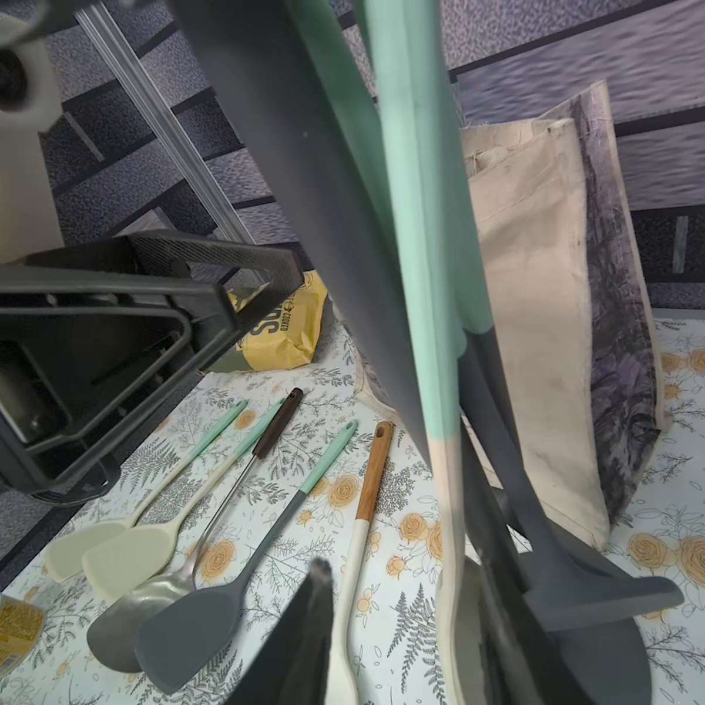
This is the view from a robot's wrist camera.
Operator: Does the wooden handle at x=384, y=432 lie left or right of the jaws?
Robot: left
Operator: left or right of the gripper, the spatula at x=188, y=633?
Robot: left
Operator: Is the wooden handle at x=384, y=432 still farther away than 840 millimetres along the line the tool tip is pointing? True or false?
Robot: false
Operator: how far up or down should you move the gripper, in its own frame, to line up on the spatula at x=188, y=633 in millimeters?
Robot: 333 down
